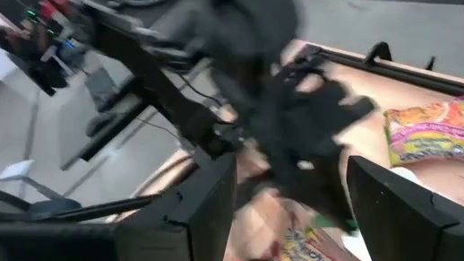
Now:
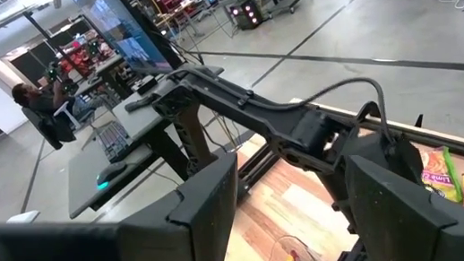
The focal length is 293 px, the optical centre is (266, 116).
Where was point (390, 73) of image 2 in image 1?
[399, 10]
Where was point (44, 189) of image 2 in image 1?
[44, 136]
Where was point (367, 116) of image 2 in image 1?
[376, 59]
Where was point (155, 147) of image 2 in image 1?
[144, 95]
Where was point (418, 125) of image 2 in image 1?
[431, 68]
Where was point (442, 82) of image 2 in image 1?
[453, 19]
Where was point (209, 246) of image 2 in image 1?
on the gripper
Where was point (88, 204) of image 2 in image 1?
[78, 156]
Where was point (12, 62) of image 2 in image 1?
out of view
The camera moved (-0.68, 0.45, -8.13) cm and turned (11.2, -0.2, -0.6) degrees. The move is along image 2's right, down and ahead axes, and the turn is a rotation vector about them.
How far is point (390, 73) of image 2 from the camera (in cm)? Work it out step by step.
Same point in image 1: (399, 10)
Lens distortion: small
With the camera's turn undone = (399, 10) rotated by (-11.2, 0.2, 0.6) degrees = (395, 72)
Shift in x = 395 - 390 = 5 px, too small to triangulate
Estimated depth ≈ 237.7 cm
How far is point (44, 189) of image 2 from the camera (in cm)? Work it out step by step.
Same point in image 1: (44, 136)
Lens distortion: small
With the camera's turn undone = (44, 136) rotated by (-11.2, 0.2, 0.6) degrees = (38, 193)
Shift in x = 38 - 44 = -6 px, too small to triangulate
Estimated depth ≈ 349.1 cm
